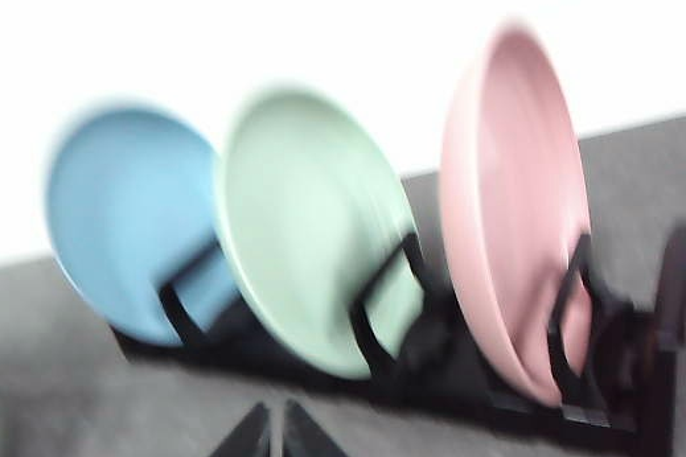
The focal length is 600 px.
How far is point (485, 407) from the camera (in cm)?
33.6
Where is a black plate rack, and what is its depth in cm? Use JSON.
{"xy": [616, 411], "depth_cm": 29.8}
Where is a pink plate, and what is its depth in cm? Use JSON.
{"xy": [514, 208], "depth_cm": 35.0}
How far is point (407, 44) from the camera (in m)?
0.640
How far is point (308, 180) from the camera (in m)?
0.434
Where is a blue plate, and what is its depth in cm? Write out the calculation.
Pixel: (128, 193)
Edges: (46, 193), (204, 243)
Size in pixels = √((204 − 46)² + (243 − 193)²) = 166 px
Real size ≈ 13.7 cm
Distance from the camera = focal length × real size / size in pixels = 600 × 13.7 / 166 = 49.5 cm
